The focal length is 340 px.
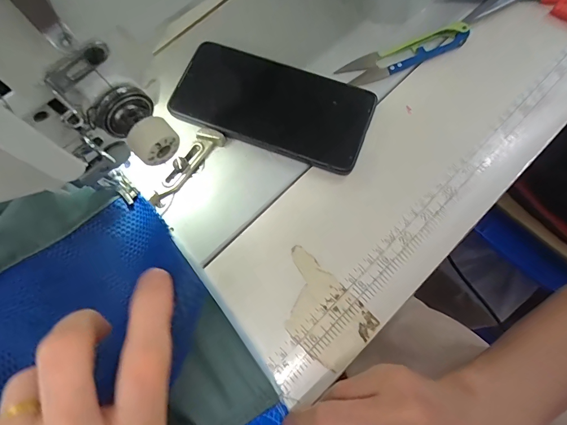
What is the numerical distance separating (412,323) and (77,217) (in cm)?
36.2

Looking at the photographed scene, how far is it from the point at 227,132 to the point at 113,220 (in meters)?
0.112

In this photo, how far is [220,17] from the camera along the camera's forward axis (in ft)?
1.068

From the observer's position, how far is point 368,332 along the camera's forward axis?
241mm

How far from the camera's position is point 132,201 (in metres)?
0.266

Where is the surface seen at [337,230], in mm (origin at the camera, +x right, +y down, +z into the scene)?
(42, 14, 263)

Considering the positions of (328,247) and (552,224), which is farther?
(552,224)

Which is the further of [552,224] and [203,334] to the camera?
[552,224]

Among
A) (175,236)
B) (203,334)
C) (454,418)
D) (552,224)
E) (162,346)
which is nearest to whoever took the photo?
(162,346)

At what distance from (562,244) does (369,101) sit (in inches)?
16.00

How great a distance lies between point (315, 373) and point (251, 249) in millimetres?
98

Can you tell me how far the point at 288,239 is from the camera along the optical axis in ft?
0.860

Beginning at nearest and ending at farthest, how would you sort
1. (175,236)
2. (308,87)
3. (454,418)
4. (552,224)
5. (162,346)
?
(162,346) → (454,418) → (175,236) → (308,87) → (552,224)

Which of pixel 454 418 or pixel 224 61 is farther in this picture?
pixel 224 61

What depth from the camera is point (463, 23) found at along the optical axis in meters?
0.295

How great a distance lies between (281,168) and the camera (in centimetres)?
27.7

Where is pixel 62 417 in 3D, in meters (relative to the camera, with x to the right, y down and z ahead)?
(-0.082, 0.076, 0.125)

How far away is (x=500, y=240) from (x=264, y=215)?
42.5cm

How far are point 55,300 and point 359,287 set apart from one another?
21.0cm

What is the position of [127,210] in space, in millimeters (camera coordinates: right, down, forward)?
(-121, -2, 264)

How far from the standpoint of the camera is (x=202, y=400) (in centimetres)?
22.3

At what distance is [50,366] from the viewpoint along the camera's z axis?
127 millimetres

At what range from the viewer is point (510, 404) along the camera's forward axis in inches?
8.21
